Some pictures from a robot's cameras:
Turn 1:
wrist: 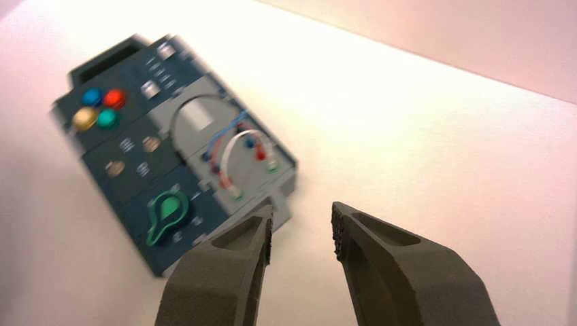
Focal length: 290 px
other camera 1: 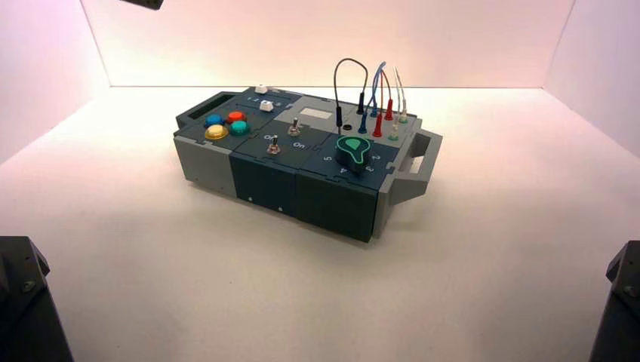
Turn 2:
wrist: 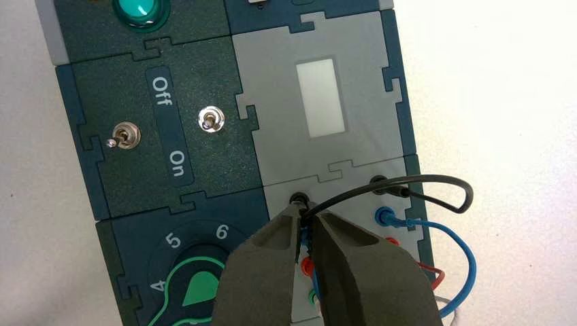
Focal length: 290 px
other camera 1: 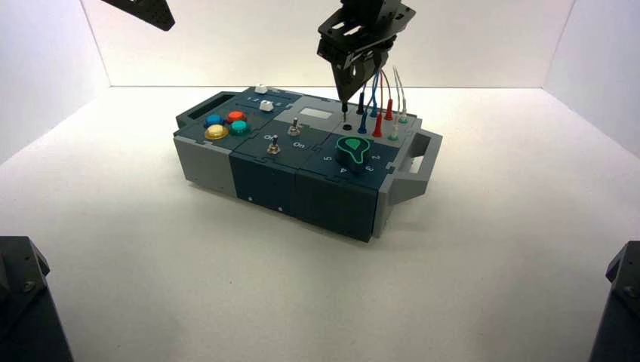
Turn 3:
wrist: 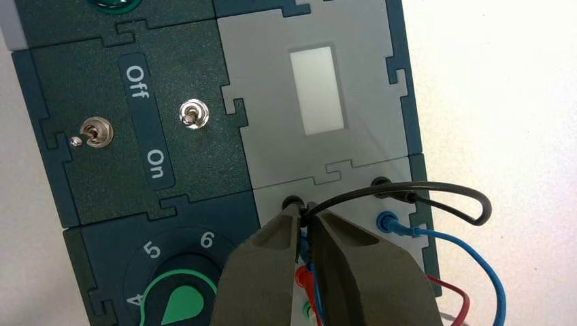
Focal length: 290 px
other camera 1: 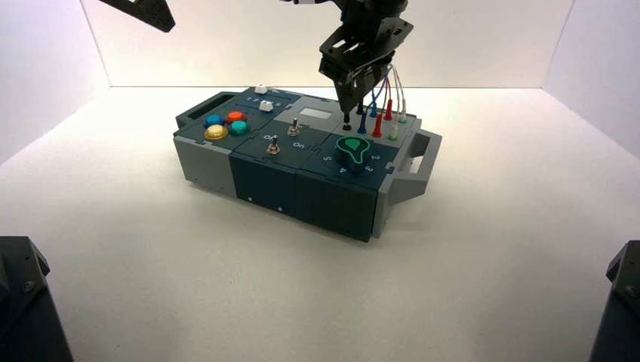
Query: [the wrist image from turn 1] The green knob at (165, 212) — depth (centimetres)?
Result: The green knob at (165, 212) sits about 33.5 cm away.
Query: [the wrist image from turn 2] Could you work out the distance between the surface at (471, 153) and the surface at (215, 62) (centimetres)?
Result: roughly 26.8 cm
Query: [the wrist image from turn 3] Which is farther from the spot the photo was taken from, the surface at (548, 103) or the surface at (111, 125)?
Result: I think the surface at (548, 103).
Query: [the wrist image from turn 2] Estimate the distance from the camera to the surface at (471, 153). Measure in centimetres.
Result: 29.7 cm from the camera.
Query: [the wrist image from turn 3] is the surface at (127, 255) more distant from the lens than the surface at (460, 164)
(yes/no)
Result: No
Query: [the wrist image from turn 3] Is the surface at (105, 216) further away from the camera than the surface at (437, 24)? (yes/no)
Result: No
